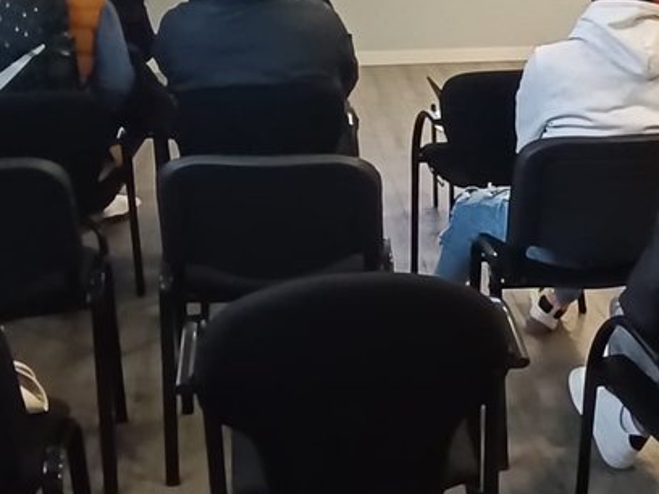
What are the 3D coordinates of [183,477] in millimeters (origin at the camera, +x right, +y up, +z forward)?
(-323, -526, 2928)

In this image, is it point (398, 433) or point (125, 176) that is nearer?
point (398, 433)

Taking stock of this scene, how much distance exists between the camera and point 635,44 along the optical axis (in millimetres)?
2652

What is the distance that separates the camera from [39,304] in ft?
9.25

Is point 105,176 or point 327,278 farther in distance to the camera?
point 105,176

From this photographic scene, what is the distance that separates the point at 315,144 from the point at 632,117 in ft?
3.27

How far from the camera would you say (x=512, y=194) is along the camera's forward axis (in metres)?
2.65

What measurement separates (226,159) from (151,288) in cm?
161

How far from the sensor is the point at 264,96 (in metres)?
3.29

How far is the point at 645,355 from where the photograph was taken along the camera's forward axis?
2093 mm

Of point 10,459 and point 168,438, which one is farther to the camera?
point 168,438

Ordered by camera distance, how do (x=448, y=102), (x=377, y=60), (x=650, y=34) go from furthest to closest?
(x=377, y=60) > (x=448, y=102) > (x=650, y=34)

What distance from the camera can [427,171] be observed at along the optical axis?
5420mm

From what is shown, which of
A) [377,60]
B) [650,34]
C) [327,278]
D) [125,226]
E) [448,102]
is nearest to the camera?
[327,278]

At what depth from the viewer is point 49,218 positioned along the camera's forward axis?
2.66 m

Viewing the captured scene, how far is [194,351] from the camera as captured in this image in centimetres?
206

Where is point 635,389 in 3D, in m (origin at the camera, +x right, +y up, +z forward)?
(0.54, -0.26, 2.10)

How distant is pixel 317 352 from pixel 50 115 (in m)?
1.71

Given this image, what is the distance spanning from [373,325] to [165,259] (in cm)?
113

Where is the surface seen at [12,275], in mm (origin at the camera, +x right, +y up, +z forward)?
(-667, -54, 2755)

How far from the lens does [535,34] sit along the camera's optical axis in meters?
8.20

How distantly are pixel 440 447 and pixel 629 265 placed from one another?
3.06 ft

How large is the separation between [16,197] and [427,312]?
1.14 meters
